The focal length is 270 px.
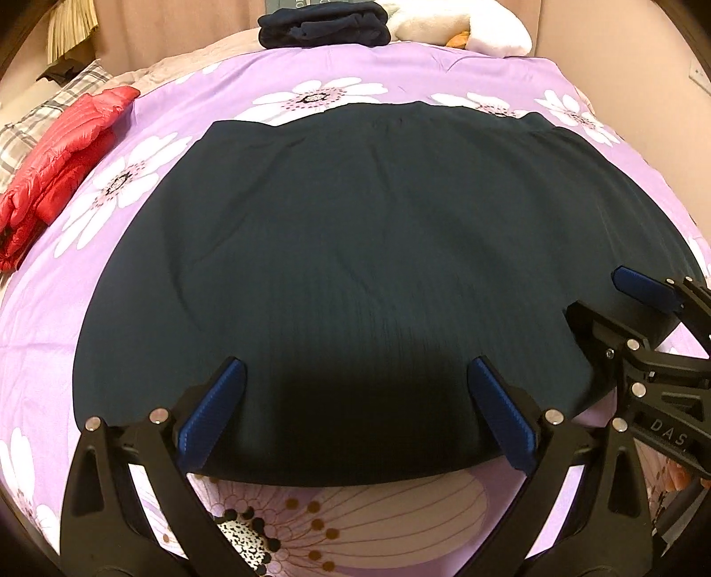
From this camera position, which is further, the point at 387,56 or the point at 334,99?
the point at 387,56

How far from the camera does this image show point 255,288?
0.128 meters

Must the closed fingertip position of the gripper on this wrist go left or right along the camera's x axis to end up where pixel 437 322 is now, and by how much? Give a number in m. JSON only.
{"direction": "right", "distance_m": 0.037}

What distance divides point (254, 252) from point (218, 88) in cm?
54.0

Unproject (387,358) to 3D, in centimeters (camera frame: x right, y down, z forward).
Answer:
(1.3, 3.1, 11.0)

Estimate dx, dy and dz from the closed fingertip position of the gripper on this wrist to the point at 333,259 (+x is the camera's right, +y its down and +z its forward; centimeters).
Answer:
(-1.1, -4.7, 0.7)

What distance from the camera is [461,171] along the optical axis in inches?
7.17

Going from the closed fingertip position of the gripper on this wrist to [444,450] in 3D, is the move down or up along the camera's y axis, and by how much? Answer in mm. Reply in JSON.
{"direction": "down", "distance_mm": 32}

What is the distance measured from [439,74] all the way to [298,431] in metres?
0.660

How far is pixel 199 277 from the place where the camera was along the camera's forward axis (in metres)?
0.130

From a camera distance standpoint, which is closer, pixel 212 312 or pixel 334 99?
pixel 212 312

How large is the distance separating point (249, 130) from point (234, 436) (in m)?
0.283

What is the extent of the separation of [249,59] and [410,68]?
0.360 meters

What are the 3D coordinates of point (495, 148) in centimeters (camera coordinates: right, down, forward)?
(12.6, -12.2, 20.4)

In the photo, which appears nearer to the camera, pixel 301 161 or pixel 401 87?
pixel 301 161

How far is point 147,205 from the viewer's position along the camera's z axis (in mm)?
169

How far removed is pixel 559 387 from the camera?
0.099 m

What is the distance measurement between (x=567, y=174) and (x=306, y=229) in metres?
0.248

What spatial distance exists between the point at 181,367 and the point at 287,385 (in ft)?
0.175

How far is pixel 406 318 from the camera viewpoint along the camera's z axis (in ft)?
0.394

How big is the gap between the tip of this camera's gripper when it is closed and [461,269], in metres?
0.070

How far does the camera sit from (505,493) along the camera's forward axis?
3.33 inches

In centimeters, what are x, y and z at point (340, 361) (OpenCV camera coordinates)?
(-0.7, 3.2, 11.0)

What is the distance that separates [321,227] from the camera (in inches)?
6.02

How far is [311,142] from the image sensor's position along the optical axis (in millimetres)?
222

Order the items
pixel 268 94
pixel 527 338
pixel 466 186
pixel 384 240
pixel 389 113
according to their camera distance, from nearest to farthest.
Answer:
pixel 527 338 → pixel 384 240 → pixel 466 186 → pixel 389 113 → pixel 268 94

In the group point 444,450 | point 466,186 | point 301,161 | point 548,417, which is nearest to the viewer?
point 548,417
